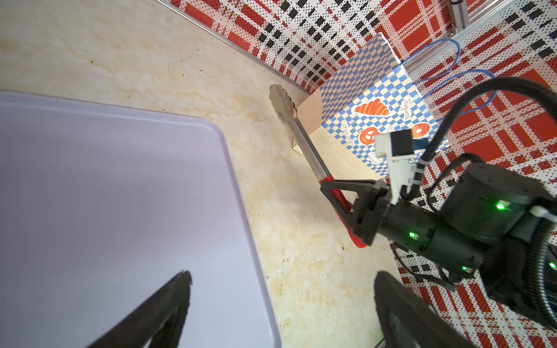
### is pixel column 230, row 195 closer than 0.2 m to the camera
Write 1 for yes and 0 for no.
0

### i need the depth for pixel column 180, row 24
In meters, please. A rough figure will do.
Approximately 0.42 m.

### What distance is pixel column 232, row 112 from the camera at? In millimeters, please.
Looks like 422 mm.

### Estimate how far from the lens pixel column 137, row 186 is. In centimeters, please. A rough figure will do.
Around 25 cm.

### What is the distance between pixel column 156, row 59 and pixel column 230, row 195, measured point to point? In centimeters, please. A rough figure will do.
Estimated: 26 cm.

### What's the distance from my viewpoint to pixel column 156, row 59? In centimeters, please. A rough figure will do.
Maybe 35 cm.

